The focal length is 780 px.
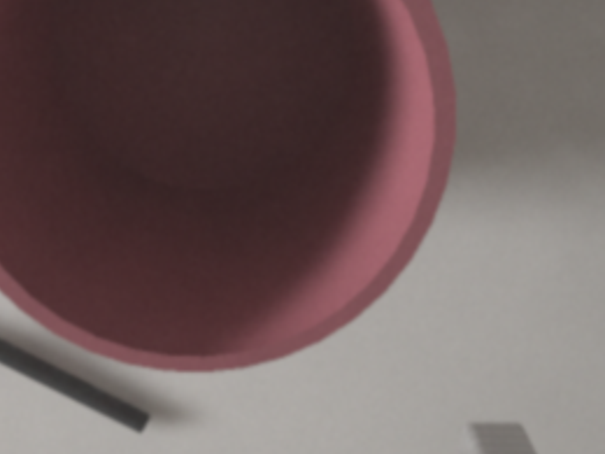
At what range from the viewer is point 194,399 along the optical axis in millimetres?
218

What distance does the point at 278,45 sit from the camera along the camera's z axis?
0.18 m

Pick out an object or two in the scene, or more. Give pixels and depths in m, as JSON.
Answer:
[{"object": "mug", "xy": [164, 80], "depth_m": 0.179}]

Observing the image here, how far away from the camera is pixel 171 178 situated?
188mm

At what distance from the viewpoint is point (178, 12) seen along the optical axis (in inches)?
6.85

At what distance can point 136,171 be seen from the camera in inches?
7.35

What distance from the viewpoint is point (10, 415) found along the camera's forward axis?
0.21 m

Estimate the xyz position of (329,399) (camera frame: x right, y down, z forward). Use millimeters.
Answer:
(8, 50, 222)

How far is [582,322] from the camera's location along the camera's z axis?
0.22m

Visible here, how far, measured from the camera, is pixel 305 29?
17.8 cm

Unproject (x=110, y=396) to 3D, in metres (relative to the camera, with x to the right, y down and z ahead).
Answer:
(-0.054, 0.048, 0.211)
